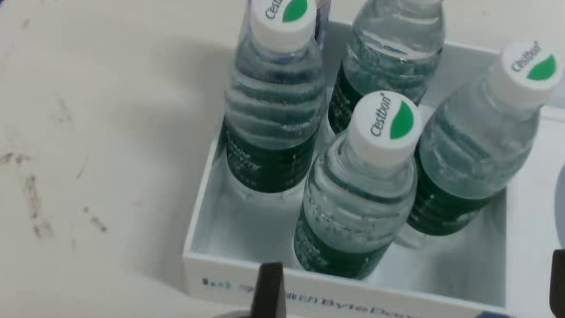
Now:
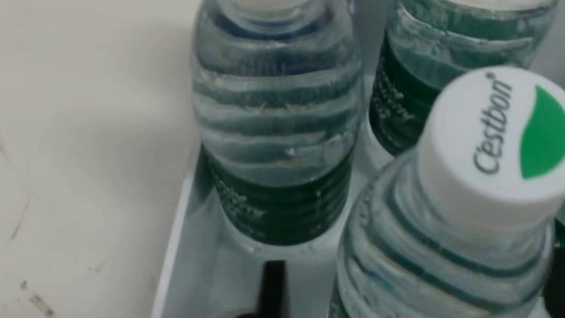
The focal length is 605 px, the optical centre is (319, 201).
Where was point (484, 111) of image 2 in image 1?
[377, 109]
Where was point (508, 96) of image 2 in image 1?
[388, 104]
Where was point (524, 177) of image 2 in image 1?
[391, 138]
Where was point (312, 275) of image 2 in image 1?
[283, 217]
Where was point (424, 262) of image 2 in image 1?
[349, 182]
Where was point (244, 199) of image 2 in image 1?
[248, 156]
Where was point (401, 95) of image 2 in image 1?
[349, 102]
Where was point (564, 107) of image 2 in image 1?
[413, 110]
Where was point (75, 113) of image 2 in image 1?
[121, 97]
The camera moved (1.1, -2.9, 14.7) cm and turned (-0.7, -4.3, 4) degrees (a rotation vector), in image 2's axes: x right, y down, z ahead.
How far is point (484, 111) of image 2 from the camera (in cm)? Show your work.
In image 1: (377, 109)
Lens distortion: small
Corrected for the turn = (377, 109) rotated by (0.7, 4.3, -4) degrees = (416, 95)
Disparity in x = 416 - 484 = -68 px
Pixels from centre = 416 - 319 = 97 px
Depth = (focal length * move right - pixels from centre * move ahead) / disparity = (605 * 1.1 - 97 * 14.7) / (-68) = (665.5 - 1425.9) / (-68) = -760.4 / (-68) = 11.2 cm
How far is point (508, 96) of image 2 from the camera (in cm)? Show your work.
In image 1: (388, 104)
Lens distortion: small
Corrected for the turn = (388, 104) rotated by (0.7, 4.3, -4) degrees = (427, 89)
Disparity in x = 427 - 508 = -81 px
Pixels from centre = 427 - 319 = 108 px
Depth = (focal length * move right - pixels from centre * move ahead) / disparity = (605 * 1.1 - 108 * 14.7) / (-81) = (665.5 - 1587.6) / (-81) = -922.1 / (-81) = 11.4 cm
